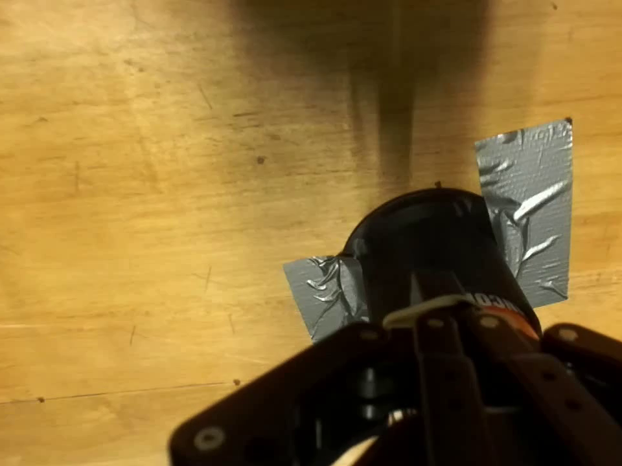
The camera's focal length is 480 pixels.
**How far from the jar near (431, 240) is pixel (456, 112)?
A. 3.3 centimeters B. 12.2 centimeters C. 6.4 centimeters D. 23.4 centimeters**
C. 6.4 centimeters

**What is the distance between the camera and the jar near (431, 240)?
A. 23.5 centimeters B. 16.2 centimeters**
A. 23.5 centimeters

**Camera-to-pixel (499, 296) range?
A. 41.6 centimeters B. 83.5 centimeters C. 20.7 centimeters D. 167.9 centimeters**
C. 20.7 centimeters

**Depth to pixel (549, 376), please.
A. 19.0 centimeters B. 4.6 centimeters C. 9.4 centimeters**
C. 9.4 centimeters

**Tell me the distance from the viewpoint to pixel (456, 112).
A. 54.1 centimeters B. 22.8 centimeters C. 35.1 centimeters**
B. 22.8 centimeters

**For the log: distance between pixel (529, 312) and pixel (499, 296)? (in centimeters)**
1.7 centimeters

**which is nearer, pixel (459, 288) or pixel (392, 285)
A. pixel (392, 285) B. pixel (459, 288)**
B. pixel (459, 288)

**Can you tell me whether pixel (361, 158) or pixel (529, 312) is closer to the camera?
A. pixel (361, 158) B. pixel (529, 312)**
B. pixel (529, 312)

